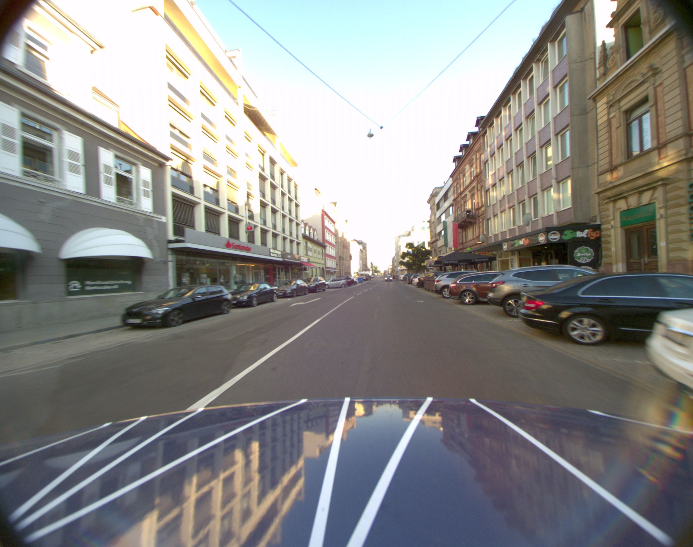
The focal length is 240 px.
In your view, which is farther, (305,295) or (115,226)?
(305,295)

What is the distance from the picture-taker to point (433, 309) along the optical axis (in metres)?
11.0

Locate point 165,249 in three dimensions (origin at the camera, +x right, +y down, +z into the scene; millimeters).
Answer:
(-10189, -1519, 13561)

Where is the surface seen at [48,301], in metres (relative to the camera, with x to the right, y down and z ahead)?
(-10.78, 0.91, 8.77)

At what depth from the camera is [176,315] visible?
336 inches

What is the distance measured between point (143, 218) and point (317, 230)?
3723 centimetres

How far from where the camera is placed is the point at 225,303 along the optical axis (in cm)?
1143

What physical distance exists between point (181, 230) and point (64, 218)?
241 inches

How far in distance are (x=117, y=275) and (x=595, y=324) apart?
16.9 m

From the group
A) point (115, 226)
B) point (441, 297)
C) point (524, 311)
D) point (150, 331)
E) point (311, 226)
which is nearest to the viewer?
point (524, 311)

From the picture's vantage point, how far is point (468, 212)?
28.7 m

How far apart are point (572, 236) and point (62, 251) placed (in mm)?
22814

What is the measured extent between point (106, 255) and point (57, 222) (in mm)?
1835

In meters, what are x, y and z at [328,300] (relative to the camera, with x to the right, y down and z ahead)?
(-1.33, 1.68, 16.94)

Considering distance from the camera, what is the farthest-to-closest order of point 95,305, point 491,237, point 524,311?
1. point 491,237
2. point 95,305
3. point 524,311

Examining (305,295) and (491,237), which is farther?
(491,237)

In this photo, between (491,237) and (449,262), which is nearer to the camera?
(449,262)

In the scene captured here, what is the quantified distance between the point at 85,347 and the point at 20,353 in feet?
3.88

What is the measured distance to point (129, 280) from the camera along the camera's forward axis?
11.8 meters

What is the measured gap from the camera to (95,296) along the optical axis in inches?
413

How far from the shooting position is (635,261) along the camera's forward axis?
35.9ft

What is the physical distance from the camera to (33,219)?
27.7 ft

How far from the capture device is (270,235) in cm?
2682
